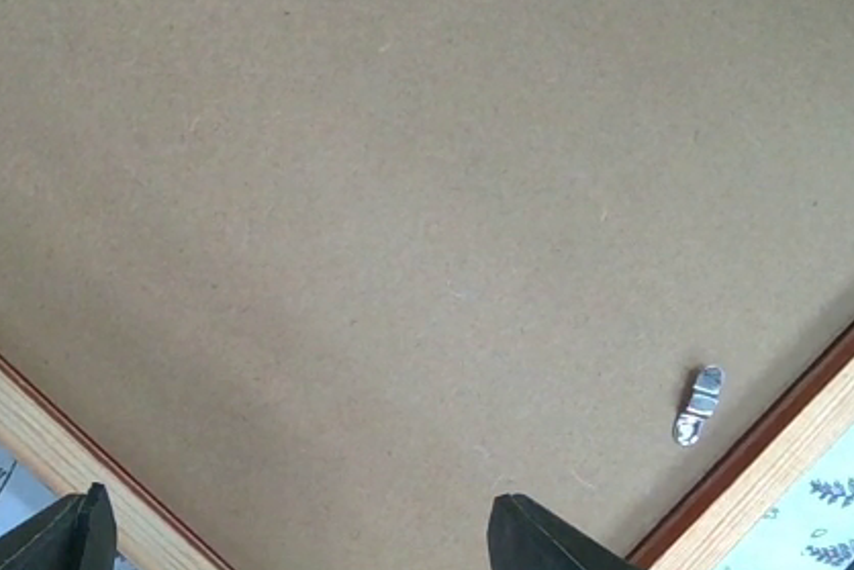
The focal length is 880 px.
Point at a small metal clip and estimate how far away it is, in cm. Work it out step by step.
Position in the image: (709, 378)
Edges: (682, 444), (717, 368)
Size in pixels = sqrt((717 - 682)^2 + (444 - 368)^2) = 84 px
Physical size ≈ 2.3 cm
Distance = focal length * physical size / size in pixels = 880 * 2.3 / 84 = 24.1 cm
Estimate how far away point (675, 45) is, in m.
0.23
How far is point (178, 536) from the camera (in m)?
0.23
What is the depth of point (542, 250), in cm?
23.7
